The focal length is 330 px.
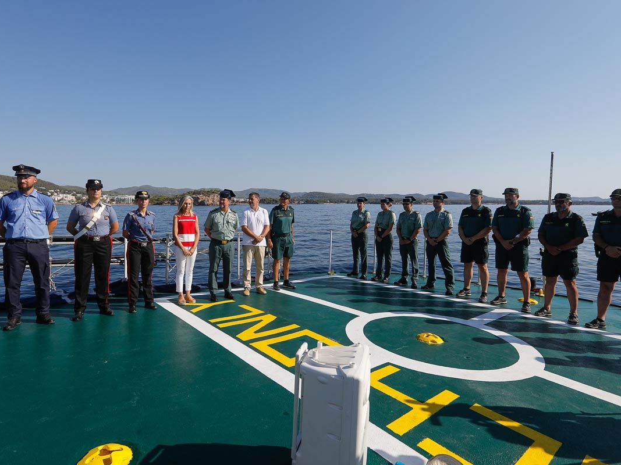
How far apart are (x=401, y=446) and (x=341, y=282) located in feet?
18.0

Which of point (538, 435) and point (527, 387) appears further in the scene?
point (527, 387)

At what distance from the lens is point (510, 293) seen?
23.6 ft

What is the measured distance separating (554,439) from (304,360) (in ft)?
6.58

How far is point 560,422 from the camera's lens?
2.63 m

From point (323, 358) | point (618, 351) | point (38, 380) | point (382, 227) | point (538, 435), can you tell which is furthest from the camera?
point (382, 227)

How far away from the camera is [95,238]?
4.69 metres

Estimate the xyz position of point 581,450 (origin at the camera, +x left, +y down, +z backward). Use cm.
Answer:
(-185, 150, -233)

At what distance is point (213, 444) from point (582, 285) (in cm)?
1650

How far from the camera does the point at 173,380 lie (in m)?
3.09

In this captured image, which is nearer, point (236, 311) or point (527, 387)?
point (527, 387)

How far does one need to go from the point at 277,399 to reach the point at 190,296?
137 inches

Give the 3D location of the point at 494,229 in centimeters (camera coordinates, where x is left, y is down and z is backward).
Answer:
(-328, -4, -605)

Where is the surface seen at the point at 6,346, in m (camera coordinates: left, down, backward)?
(3.43, 1.29, -3.69)

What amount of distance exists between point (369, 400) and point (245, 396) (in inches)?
42.0

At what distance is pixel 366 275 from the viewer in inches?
341

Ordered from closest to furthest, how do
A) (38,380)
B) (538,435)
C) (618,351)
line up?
(538,435) → (38,380) → (618,351)

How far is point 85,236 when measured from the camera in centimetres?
465

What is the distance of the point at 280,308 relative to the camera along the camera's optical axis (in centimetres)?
546

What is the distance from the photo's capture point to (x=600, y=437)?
96.9 inches

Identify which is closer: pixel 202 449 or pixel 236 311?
pixel 202 449

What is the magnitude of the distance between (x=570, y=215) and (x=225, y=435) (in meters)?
5.71

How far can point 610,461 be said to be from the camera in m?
2.23
